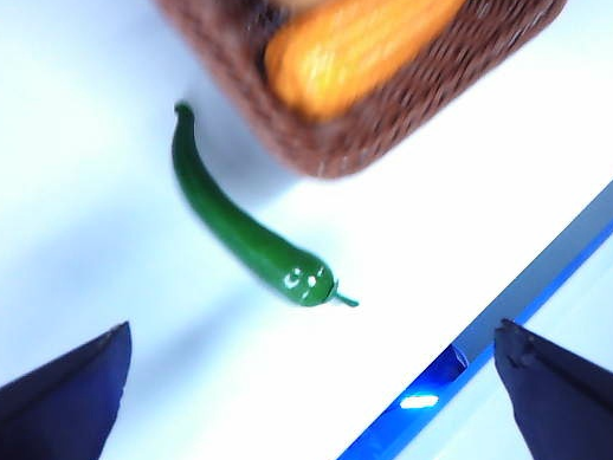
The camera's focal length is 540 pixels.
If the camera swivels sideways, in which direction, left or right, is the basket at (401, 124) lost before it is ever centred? left
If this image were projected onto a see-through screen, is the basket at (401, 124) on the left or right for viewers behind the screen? left
